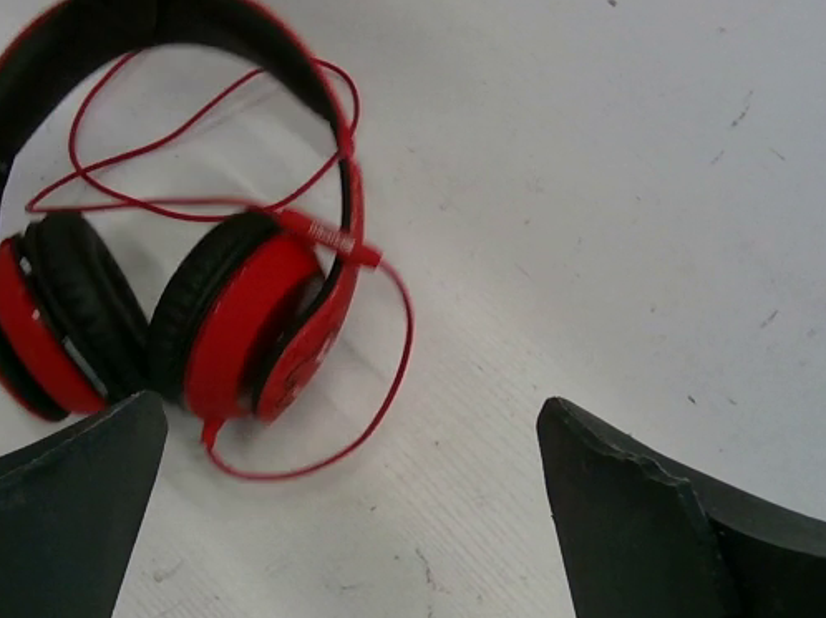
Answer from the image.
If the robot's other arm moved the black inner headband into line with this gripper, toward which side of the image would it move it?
right

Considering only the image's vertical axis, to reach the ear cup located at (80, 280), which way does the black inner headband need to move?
down

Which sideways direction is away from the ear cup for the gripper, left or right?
right

